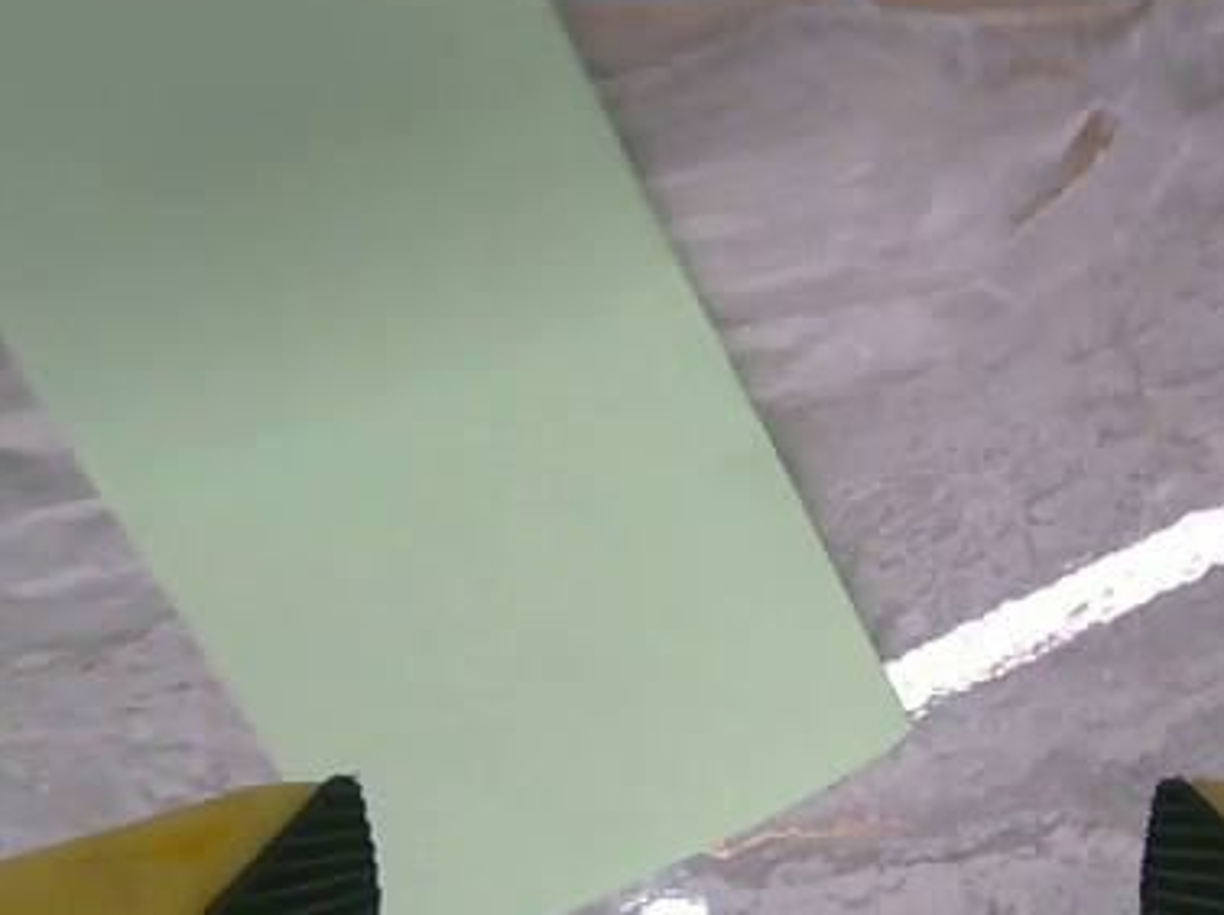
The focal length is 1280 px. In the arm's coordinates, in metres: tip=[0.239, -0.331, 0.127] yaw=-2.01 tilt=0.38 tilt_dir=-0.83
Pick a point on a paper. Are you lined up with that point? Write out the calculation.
Paper: pixel (336, 371)
Where the gripper would land: (651, 519)
Gap right in the picture ≈ -0.048 m
Gap up in the picture ≈ 0.025 m
Picture right, in the arm's axes = (cos(yaw), sin(yaw)) = (cos(-2.01), sin(-2.01)) = (-0.425, -0.905)
Picture up, in the arm's axes = (-sin(yaw), cos(yaw)) = (0.905, -0.425)
Move = gap right * picture right + gap up * picture up = -0.048 * (-0.425, -0.905) + 0.025 * (0.905, -0.425) = (0.043, 0.033) m
Target = tip + move = (0.239, -0.331) + (0.043, 0.033) = (0.282, -0.298) m
Distance to move = sqrt(0.043^2 + 0.033^2) = 0.054 m
Lined up (within 0.02 m)? 0.054 >= 0.02, so no
